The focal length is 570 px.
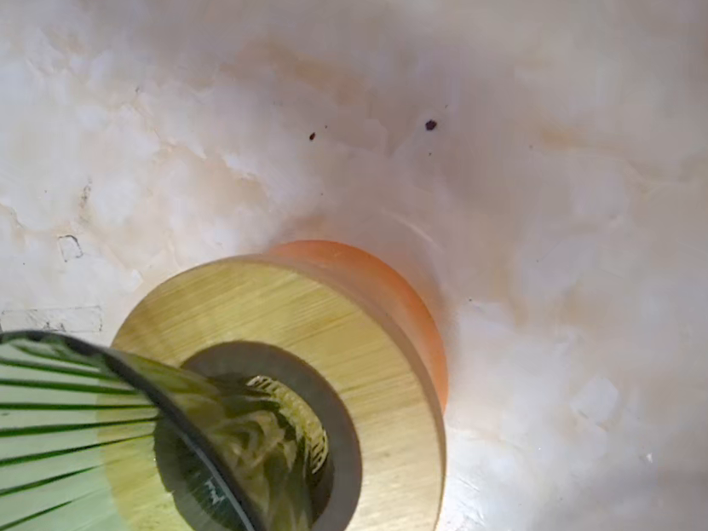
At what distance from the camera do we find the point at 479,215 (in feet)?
0.739

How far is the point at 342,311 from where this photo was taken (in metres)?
0.138

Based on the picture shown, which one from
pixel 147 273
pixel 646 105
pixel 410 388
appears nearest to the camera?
pixel 410 388

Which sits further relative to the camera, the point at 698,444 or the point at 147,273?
the point at 147,273

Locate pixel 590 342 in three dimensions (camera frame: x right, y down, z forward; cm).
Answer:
(8.6, 2.8, 22.1)

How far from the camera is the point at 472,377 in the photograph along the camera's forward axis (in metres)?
0.233

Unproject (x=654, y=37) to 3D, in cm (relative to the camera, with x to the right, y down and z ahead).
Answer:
(9.7, -6.9, 20.6)

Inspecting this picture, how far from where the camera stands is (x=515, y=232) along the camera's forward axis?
0.223 m

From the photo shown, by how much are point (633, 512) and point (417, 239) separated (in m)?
0.129

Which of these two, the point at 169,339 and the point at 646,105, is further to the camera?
the point at 646,105

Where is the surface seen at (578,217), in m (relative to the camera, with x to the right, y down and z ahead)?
(0.079, -0.015, 0.217)

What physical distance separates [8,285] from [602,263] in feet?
0.912

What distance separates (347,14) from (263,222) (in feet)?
0.271

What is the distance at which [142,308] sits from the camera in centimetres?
15.1

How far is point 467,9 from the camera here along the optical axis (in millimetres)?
218

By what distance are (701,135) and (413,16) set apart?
0.105 metres

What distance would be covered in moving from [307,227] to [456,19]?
91 millimetres

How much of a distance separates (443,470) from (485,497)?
11.2cm

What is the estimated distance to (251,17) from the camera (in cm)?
23.7

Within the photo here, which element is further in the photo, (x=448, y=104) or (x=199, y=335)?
(x=448, y=104)

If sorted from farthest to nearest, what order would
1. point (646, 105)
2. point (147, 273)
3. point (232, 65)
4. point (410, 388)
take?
1. point (147, 273)
2. point (232, 65)
3. point (646, 105)
4. point (410, 388)

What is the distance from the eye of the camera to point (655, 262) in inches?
8.39

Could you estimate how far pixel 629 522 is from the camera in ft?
0.739
